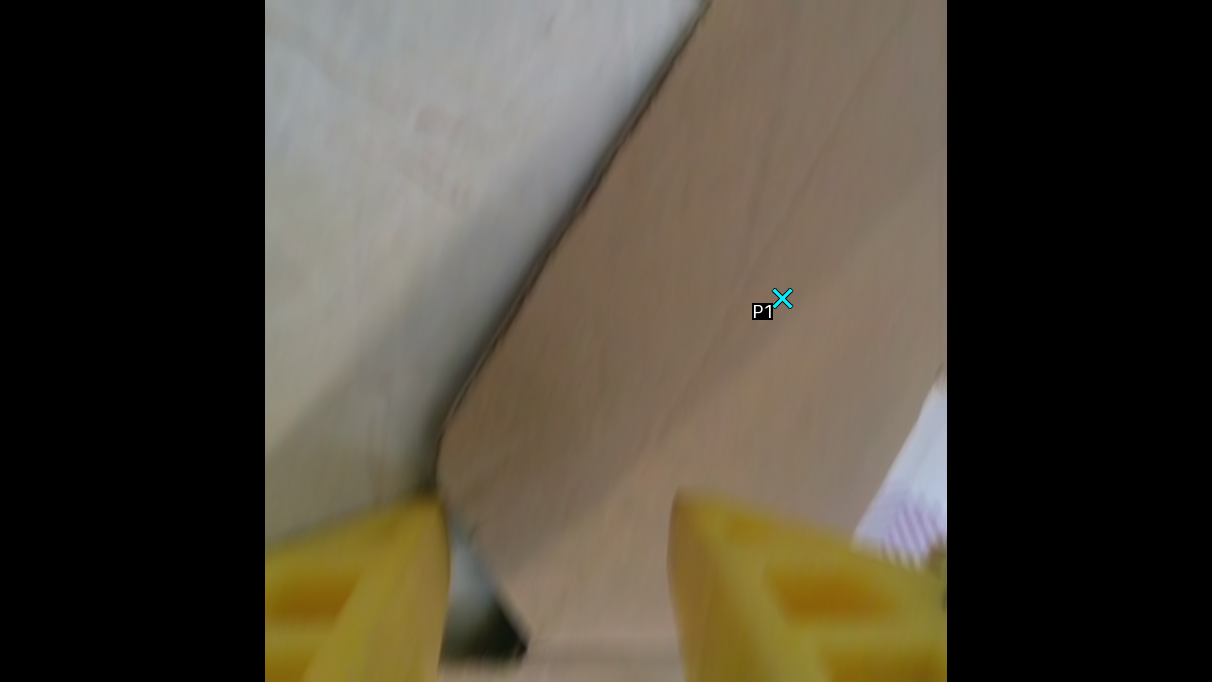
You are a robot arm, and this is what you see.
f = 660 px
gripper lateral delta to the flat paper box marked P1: right: 5 cm
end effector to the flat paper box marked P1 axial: 7 cm
